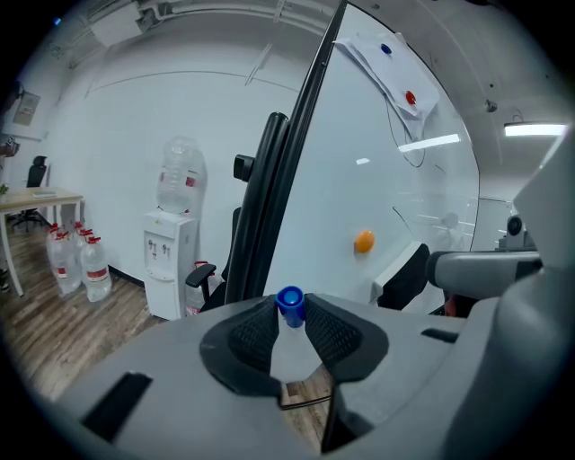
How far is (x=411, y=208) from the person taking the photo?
180 mm

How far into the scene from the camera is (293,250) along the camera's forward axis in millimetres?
144

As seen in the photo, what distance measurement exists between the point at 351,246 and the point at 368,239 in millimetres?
24

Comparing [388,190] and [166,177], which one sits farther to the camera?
[166,177]

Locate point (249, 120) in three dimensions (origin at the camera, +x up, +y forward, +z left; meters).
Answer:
(0.867, 0.890, 0.313)

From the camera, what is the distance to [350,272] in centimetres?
16.9

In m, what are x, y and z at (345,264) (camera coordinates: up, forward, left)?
(-0.046, 0.164, -0.073)

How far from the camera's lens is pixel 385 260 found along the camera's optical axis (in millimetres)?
183

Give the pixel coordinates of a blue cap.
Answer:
(289, 301)

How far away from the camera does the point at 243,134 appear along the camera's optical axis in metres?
0.899

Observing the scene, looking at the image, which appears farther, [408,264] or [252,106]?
[252,106]

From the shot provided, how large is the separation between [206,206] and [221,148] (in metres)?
0.456

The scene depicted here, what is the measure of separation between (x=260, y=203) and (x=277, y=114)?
0.278 ft

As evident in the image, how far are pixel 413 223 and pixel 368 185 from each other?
0.132 meters

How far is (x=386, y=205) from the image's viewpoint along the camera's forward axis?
0.538 feet

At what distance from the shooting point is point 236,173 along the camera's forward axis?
0.119m

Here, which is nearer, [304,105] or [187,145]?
[304,105]

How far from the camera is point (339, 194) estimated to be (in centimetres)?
14.4
